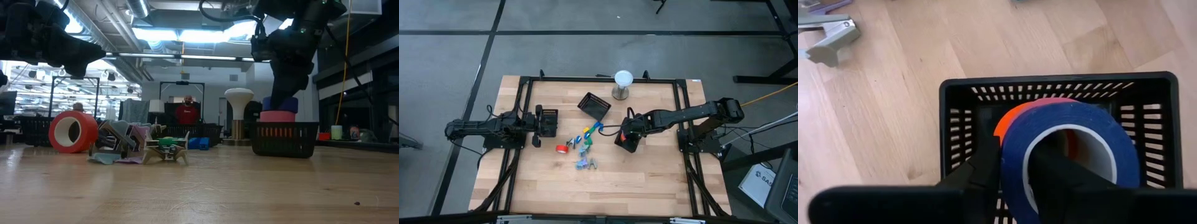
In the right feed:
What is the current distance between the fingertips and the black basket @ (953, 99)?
6.2 centimeters
